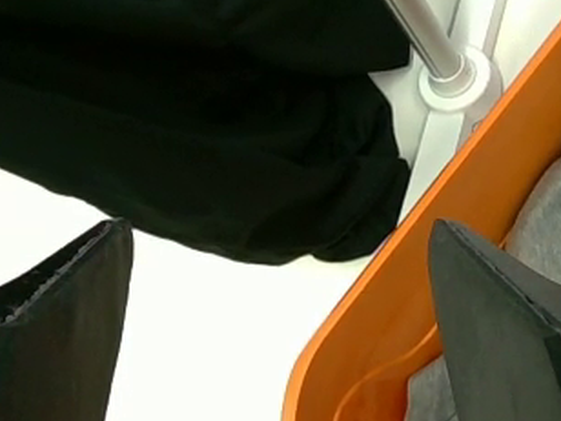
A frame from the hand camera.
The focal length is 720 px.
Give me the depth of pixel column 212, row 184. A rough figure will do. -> ~0.38 m.
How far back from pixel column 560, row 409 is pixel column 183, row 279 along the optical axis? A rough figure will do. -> ~0.53 m.
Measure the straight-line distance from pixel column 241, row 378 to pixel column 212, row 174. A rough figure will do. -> ~0.23 m.
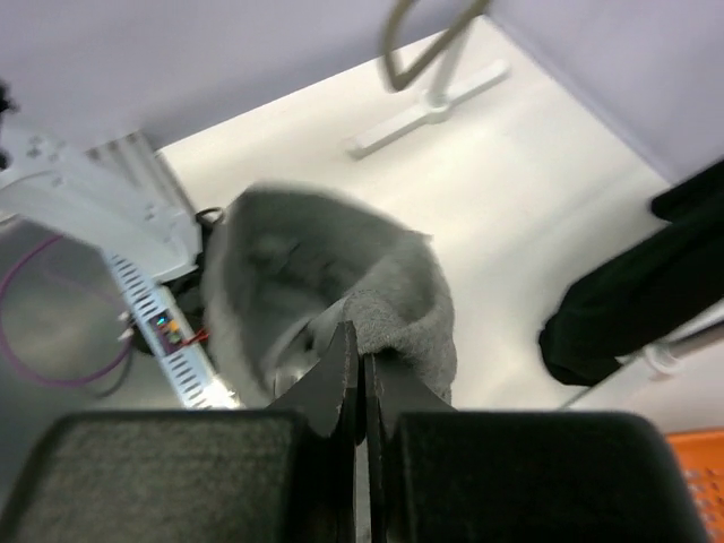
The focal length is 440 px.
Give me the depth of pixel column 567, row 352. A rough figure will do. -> ~0.51 m.
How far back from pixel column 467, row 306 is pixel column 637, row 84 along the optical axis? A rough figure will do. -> ~0.11 m.
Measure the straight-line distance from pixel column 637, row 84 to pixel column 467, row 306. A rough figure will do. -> ~0.50 m.
